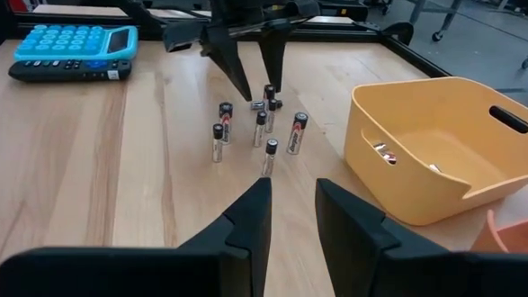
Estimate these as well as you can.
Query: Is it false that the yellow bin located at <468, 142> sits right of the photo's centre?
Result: No
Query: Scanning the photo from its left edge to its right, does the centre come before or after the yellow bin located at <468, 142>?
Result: Before
